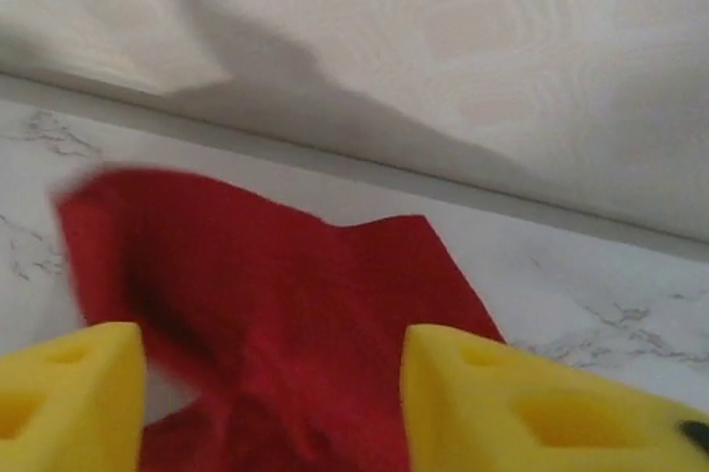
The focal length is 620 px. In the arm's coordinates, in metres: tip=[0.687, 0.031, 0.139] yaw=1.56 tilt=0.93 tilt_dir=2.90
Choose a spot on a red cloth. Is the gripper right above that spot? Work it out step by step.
Red cloth: pixel (278, 310)
Going straight down, the gripper lands at: (170, 383)
Gap right in the image ≈ 0.032 m
Gap up in the image ≈ 0.022 m
Image right, in the arm's axes = (cos(yaw), sin(yaw)) = (cos(1.56), sin(1.56)) = (0.011, 1.000)
Image up, in the arm's axes = (-sin(yaw), cos(yaw)) = (-1.000, 0.011)
Move = gap right × image right + gap up × image up = 0.032 × (0.011, 1.000) + 0.022 × (-1.000, 0.011) = (-0.022, 0.032) m
Target = tip + move = (0.687, 0.031) + (-0.022, 0.032) = (0.665, 0.063) m
Distance to move = √((-0.022)² + 0.032²) = 0.039 m
Lined up (within 0.02 m)? 0.039 ≥ 0.02, so no
